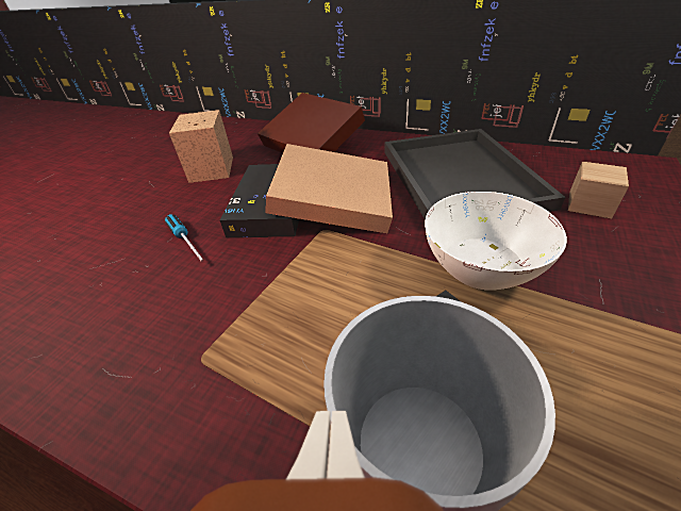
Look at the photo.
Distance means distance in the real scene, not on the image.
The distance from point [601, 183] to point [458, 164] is 18.2 centimeters.
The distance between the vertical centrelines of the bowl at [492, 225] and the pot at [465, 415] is 18.9 centimeters.
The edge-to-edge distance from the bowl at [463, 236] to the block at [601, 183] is 9.6 centimeters.
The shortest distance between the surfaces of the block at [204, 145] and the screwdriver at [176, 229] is 10.6 centimeters.
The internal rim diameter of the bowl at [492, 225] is 11.7 centimeters.
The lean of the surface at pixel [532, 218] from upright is 19 deg.
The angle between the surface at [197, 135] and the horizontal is 89 deg.
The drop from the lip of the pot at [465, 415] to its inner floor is 8.3 centimeters.
